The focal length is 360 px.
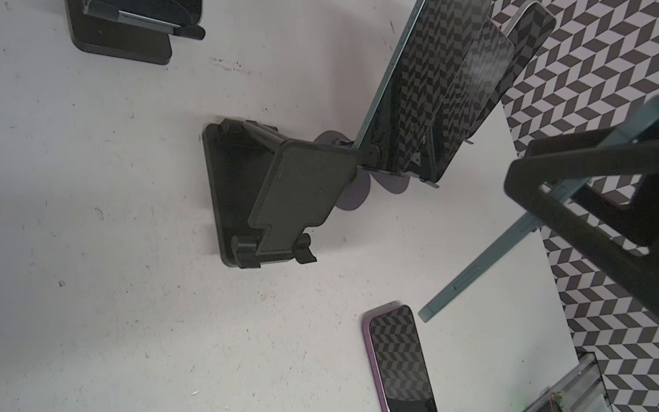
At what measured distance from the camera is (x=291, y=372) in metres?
0.284

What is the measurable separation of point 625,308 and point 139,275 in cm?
78.8

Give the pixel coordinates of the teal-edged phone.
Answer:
(478, 268)

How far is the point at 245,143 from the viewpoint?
1.034 feet

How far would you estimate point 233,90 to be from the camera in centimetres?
34.0

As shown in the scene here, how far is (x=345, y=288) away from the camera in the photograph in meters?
0.354

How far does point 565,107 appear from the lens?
74.8 cm

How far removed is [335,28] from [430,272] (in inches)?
12.12

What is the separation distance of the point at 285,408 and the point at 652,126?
0.879 feet

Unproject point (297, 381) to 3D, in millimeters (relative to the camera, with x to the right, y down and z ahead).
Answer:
(-27, 138, 286)

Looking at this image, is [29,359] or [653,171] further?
[29,359]

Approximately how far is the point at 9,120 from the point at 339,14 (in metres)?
0.394

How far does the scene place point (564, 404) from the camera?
533 mm

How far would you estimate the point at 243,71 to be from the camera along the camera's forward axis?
0.355 meters

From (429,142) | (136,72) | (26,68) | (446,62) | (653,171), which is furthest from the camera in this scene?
(429,142)

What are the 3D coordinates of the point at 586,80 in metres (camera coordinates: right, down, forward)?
(0.461, -0.209, 0.726)

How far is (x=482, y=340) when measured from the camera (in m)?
0.475

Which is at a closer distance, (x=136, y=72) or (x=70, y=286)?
(x=70, y=286)
